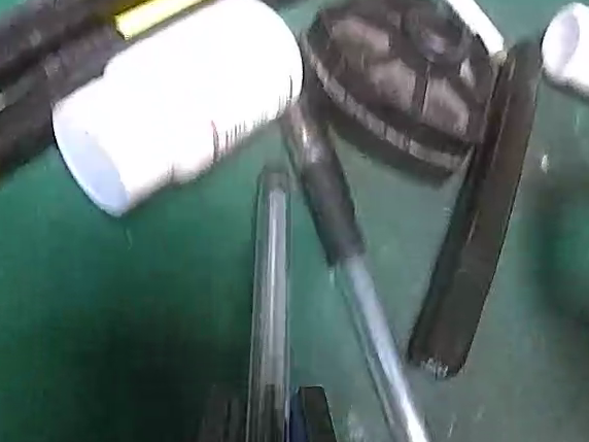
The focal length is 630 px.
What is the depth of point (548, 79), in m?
0.241
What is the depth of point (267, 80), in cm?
15.8
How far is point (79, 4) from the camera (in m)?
0.175
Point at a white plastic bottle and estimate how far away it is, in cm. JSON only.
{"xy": [189, 92], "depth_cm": 14.7}
